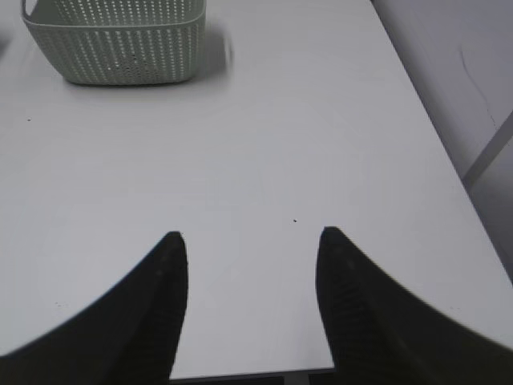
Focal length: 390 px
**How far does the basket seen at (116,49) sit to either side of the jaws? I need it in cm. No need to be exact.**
15 centimeters to the left

